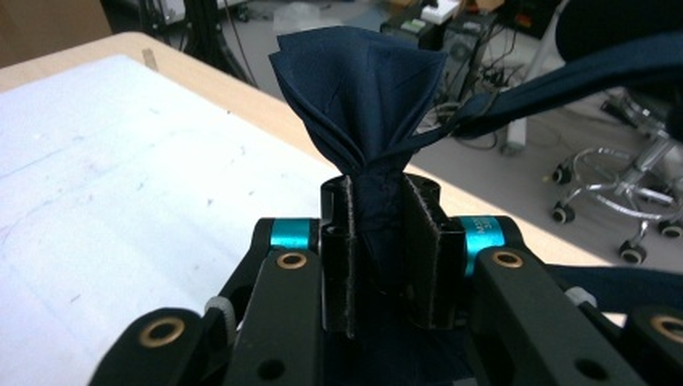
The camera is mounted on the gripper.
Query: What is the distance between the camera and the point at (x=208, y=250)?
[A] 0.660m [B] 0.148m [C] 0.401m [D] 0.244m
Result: D
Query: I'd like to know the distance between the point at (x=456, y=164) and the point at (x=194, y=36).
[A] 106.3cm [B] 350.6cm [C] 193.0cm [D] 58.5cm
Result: A
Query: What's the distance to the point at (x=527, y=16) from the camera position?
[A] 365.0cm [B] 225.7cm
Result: B
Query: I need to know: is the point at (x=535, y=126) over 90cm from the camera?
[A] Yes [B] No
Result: A
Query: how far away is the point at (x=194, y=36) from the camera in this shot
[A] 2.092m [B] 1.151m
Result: B
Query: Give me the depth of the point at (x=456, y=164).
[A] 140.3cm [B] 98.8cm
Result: A
